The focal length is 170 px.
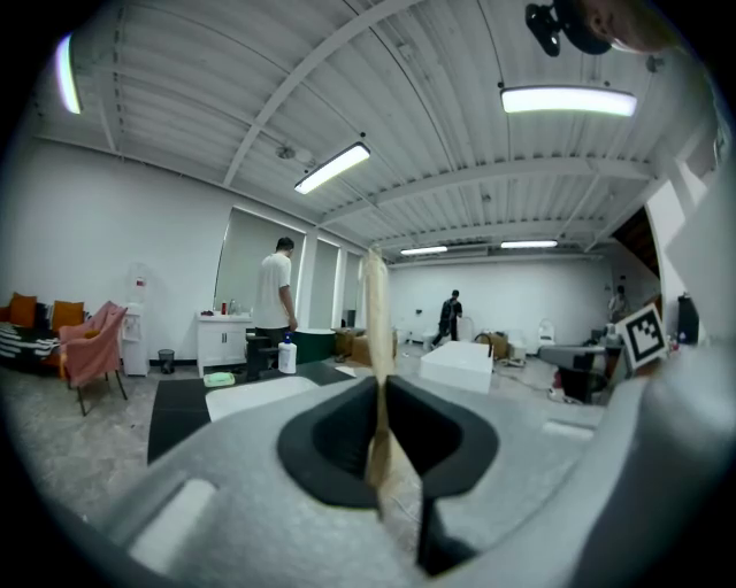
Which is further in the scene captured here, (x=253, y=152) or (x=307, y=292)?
(x=307, y=292)

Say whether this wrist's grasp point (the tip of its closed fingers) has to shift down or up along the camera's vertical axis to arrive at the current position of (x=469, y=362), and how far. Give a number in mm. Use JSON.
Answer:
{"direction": "down", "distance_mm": 696}

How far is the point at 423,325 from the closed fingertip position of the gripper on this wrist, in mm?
5052

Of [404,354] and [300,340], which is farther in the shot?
[404,354]

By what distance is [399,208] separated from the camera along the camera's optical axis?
9.325ft

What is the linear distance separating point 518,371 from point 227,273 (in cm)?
523.6

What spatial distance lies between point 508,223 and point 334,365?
4.115 metres

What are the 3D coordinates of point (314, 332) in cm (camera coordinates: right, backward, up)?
(-102.0, -281.5, -68.4)

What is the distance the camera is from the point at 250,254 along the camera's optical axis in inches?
97.81

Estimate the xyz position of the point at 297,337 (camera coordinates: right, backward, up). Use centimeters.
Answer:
(-118.1, -247.6, -68.5)

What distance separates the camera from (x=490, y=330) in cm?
388.7

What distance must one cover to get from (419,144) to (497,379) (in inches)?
136.98

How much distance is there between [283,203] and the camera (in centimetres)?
258.0

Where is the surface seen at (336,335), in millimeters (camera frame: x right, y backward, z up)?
(-742, -3262, -848)

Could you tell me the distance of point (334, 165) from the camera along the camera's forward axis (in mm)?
1541

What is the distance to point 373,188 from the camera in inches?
92.95

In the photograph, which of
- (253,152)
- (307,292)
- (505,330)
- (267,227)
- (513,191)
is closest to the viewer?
(253,152)

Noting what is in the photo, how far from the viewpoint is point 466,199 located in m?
2.319

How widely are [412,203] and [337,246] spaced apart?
80.27 inches

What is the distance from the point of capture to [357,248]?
14.708ft

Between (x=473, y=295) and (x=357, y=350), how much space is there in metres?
3.290

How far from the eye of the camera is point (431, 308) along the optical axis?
482.3 cm

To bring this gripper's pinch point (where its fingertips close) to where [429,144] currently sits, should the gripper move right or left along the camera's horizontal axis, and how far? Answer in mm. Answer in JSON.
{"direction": "right", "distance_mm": 568}

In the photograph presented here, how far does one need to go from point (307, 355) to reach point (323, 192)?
2.643 m

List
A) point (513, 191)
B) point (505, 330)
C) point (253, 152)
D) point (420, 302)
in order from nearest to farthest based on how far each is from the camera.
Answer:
point (253, 152) → point (513, 191) → point (505, 330) → point (420, 302)

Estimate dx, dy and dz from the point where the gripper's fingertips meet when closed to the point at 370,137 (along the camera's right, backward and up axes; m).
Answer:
(-0.049, -1.333, 1.661)

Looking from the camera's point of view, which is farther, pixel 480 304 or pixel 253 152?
pixel 480 304
